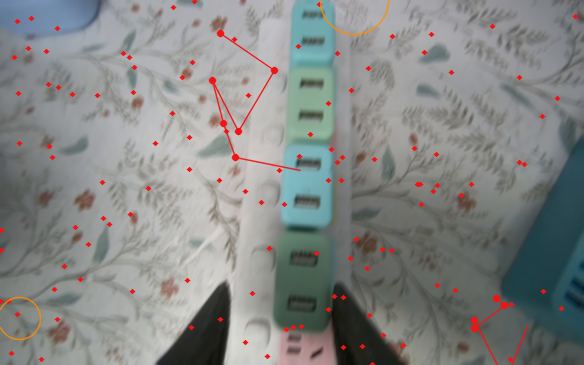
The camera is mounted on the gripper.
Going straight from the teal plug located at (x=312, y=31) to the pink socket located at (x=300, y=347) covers 7 inches.
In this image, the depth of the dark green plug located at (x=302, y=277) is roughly 4 inches.
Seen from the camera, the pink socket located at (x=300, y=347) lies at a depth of 5 inches.
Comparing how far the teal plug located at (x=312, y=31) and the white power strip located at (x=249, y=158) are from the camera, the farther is the white power strip.
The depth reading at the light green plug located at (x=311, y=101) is 4 inches.
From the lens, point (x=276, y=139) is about 6 inches away.
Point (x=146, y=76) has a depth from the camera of 8 inches.
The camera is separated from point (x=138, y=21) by 8 inches.
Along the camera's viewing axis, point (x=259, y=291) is 5 inches out.
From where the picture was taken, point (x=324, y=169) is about 4 inches away.
